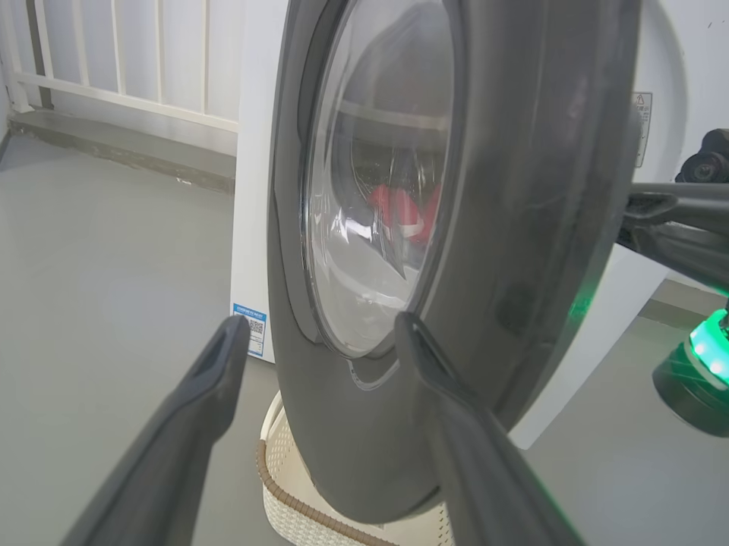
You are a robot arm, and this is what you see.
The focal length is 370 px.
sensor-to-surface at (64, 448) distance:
0.508 m
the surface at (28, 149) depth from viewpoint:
1.258 m
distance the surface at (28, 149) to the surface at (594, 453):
1.976 m
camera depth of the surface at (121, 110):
1.241 m
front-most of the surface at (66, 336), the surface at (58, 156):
the surface at (66, 336)
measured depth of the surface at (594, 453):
0.746 m
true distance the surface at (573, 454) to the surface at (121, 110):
1.654 m
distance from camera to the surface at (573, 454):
0.733 m
